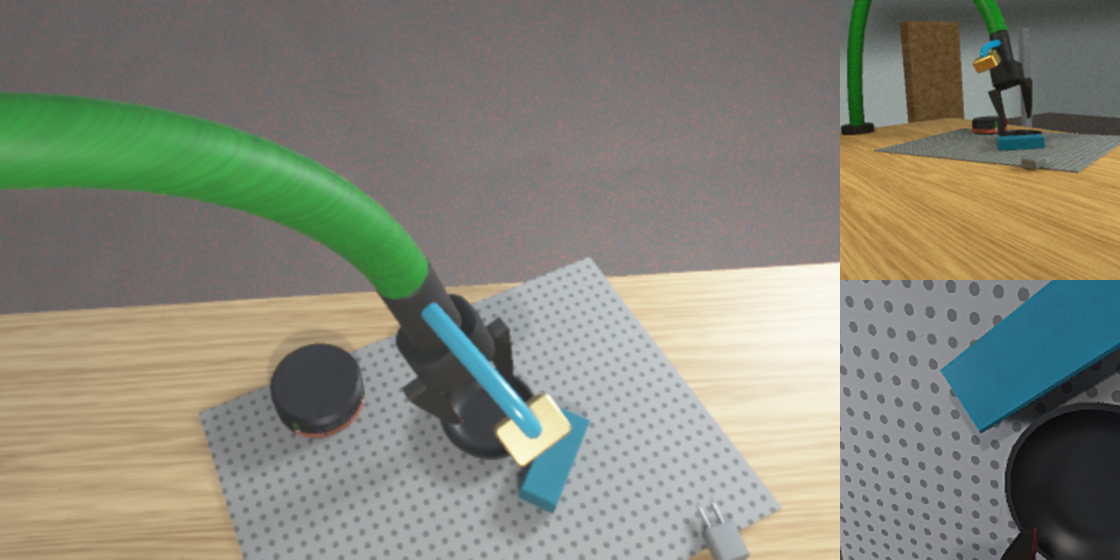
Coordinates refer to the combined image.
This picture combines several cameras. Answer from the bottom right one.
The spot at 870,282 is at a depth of 197 mm.
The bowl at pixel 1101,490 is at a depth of 153 mm.
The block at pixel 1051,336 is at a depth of 131 mm.
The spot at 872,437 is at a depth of 228 mm.
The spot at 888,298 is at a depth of 194 mm.
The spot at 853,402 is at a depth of 227 mm.
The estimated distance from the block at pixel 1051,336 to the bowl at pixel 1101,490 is 76 mm.
